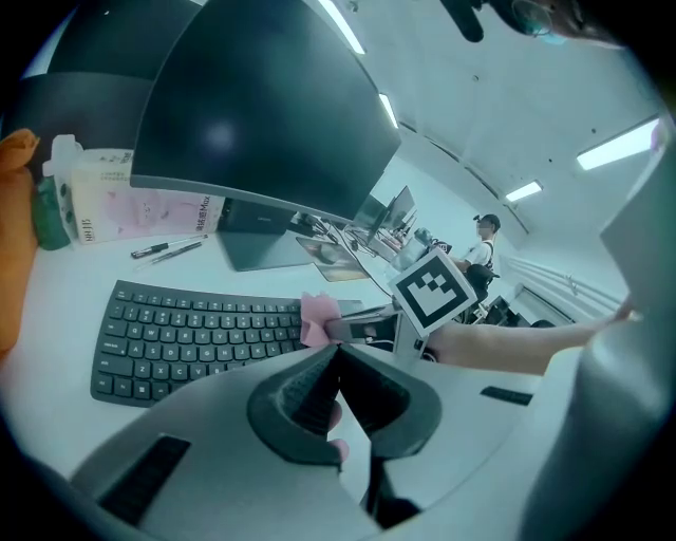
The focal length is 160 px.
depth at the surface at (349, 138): 28.7 cm
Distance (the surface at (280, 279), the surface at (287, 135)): 26.2 cm
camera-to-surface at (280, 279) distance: 31.4 cm
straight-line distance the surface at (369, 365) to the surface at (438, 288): 10.1 cm
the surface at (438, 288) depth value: 13.3 cm
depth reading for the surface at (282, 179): 26.0 cm
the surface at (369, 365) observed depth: 7.7 cm
